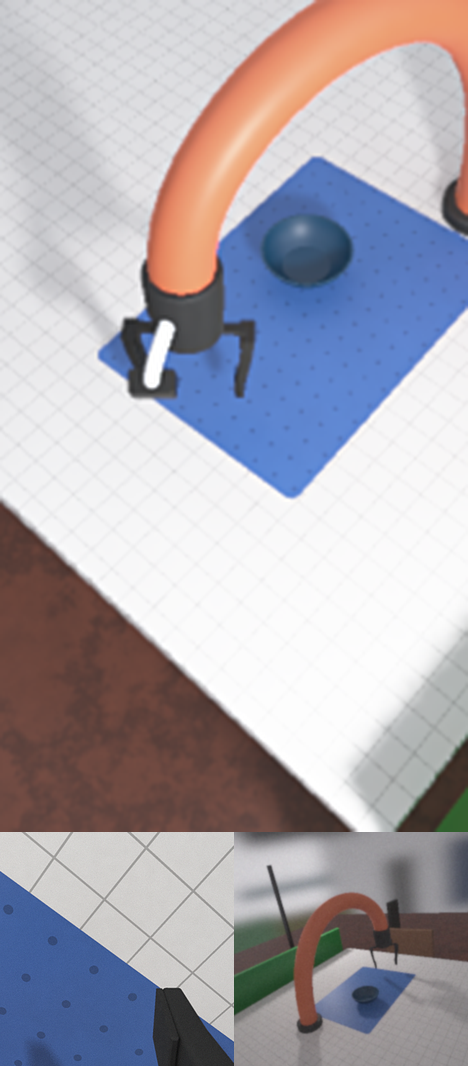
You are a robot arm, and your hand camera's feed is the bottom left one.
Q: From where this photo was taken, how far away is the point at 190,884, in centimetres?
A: 11.7
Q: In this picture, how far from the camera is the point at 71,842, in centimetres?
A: 11.1
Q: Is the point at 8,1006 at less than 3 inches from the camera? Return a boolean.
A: false
